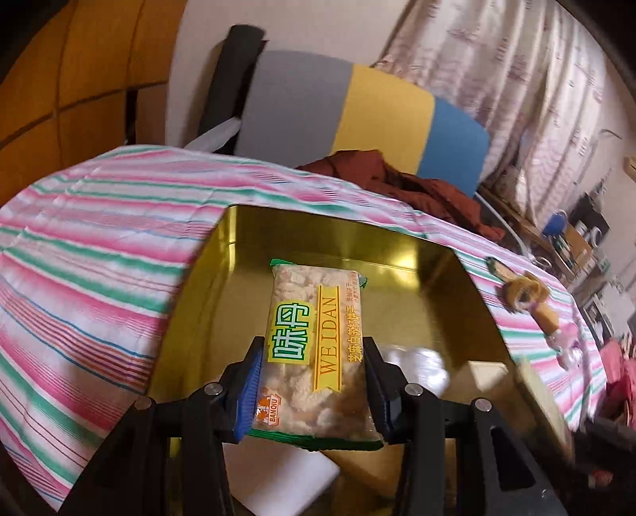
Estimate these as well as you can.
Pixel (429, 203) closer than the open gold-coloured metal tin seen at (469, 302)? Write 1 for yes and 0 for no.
0
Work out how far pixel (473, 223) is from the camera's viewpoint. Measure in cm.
roughly 56.2cm
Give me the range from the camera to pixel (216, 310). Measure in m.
roughly 0.193m
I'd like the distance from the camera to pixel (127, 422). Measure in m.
roughly 0.050m
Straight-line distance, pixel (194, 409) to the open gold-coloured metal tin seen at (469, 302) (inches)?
roughly 10.4in
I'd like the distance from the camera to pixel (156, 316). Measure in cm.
roughly 17.1cm
